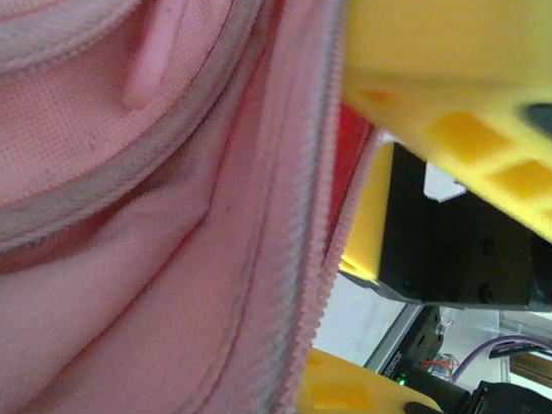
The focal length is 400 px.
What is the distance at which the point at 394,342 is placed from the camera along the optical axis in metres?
0.388

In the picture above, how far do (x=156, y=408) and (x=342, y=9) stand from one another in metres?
0.070

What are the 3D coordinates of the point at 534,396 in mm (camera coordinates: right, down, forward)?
(208, 152, 320)

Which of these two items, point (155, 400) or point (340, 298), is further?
point (340, 298)

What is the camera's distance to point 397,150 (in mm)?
169

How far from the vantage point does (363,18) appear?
0.064 metres

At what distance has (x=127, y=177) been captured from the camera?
8.3 centimetres

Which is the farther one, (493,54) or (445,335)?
(445,335)

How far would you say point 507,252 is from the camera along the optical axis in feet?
0.413

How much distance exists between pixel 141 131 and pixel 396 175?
0.114 metres

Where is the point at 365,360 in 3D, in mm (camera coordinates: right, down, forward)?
(80, 138, 354)

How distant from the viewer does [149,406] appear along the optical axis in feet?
0.205

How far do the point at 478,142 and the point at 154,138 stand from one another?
0.201 ft

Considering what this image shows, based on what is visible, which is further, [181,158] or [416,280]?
[416,280]

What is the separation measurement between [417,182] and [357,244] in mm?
39

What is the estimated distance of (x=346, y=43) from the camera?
65 mm

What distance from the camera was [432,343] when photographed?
45.0cm
